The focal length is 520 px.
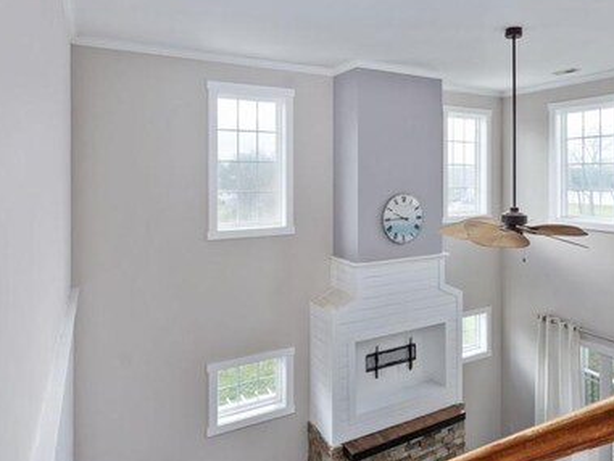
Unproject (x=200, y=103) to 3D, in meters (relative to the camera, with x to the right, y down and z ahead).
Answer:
(-0.91, -1.11, 4.72)

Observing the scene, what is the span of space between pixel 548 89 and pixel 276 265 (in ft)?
12.6

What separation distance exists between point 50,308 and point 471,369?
5208 mm

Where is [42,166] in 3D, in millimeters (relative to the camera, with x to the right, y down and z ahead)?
(-1064, -259, 2274)

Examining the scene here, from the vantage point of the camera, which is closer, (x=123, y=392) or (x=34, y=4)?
(x=34, y=4)

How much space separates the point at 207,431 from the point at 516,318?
12.9 ft

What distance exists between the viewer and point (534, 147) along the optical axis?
240 inches

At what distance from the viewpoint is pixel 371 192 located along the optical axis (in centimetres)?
502

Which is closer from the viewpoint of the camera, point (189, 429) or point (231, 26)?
point (231, 26)

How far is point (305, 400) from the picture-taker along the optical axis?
17.4ft

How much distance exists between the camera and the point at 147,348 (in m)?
4.62

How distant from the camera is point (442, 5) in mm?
3368

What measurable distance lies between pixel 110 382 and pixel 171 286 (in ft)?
2.98

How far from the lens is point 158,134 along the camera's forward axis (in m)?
4.59

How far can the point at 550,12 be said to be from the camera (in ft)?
11.2

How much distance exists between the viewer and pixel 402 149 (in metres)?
5.20

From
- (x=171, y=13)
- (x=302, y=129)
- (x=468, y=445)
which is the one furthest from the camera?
(x=468, y=445)

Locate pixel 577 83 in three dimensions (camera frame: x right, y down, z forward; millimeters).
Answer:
(3055, -1668, 5487)

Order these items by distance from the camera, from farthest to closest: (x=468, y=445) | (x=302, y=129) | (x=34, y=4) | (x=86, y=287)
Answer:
(x=468, y=445)
(x=302, y=129)
(x=86, y=287)
(x=34, y=4)

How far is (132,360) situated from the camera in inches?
180

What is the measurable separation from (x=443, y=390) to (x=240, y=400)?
2.15 meters

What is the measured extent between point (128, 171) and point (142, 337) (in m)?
1.40
